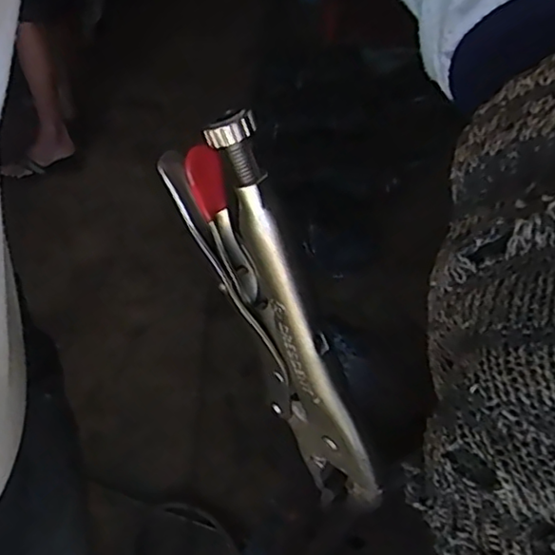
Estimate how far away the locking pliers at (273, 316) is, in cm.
23.6
